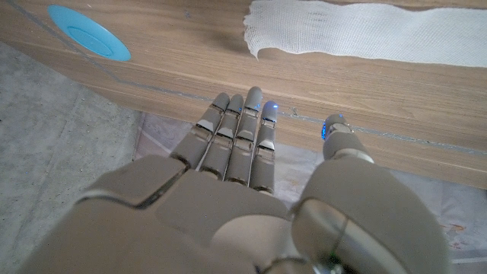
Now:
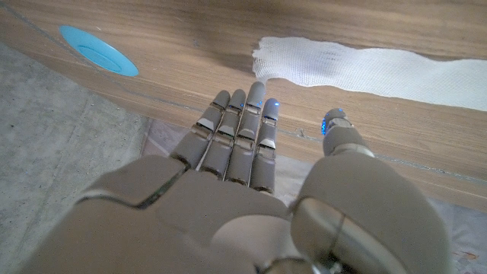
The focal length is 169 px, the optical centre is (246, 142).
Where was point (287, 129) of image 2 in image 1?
[280, 109]
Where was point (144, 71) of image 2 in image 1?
[136, 54]
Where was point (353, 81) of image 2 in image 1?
[339, 44]
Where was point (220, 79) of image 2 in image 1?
[213, 56]
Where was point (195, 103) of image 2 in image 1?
[189, 87]
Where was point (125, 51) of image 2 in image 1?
[117, 31]
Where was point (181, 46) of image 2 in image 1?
[173, 20]
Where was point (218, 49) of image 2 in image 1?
[210, 20]
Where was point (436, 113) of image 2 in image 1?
[417, 73]
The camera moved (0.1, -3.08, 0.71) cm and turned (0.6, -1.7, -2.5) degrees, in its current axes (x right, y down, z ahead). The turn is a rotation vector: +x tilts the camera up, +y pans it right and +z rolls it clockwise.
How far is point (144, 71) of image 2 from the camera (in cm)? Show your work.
In image 1: (136, 54)
Lens distortion: small, but non-square pixels can throw off triangulation
Depth ≈ 27.9 cm
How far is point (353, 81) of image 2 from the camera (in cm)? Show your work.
In image 1: (339, 44)
Lens distortion: small, but non-square pixels can throw off triangulation
Depth ≈ 15.7 cm
